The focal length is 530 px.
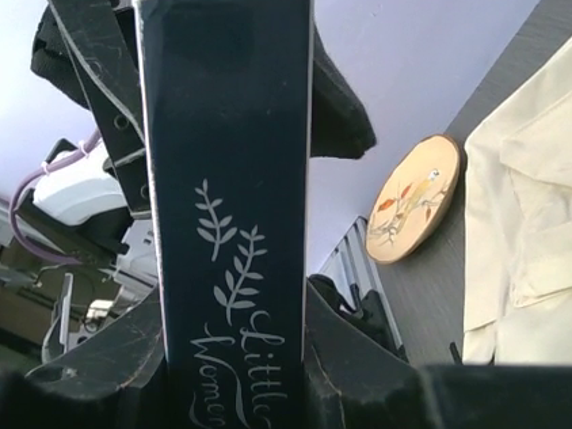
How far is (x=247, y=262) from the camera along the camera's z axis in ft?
0.251

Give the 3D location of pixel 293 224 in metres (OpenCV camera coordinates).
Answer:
(0.001, 0.001, 0.075)

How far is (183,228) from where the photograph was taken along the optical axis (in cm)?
7.4

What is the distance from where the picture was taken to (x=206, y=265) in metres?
0.076

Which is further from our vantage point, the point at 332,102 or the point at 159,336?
the point at 332,102

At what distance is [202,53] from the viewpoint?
0.065m

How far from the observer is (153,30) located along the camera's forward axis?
64mm

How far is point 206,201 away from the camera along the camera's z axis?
0.073 meters

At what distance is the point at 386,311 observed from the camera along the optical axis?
27.53 inches

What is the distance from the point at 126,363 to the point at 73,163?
0.428 m

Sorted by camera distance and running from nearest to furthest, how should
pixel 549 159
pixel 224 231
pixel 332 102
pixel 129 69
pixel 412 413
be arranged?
pixel 412 413 < pixel 224 231 < pixel 332 102 < pixel 129 69 < pixel 549 159

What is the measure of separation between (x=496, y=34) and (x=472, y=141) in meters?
0.334

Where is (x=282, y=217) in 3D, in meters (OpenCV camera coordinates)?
(-0.001, 0.000, 0.074)

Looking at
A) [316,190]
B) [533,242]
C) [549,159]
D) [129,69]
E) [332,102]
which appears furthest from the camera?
[316,190]

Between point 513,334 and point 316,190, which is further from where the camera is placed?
point 316,190

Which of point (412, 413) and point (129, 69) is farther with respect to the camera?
point (129, 69)

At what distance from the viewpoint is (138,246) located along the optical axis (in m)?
0.564

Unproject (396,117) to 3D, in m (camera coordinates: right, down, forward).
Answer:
(0.173, -0.153, 0.850)

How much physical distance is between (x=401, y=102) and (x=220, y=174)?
2.654 feet

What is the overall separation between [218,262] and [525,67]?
0.701 m

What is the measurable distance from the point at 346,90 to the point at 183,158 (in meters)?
0.106

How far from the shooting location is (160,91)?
67 millimetres

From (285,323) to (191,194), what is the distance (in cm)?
2.4
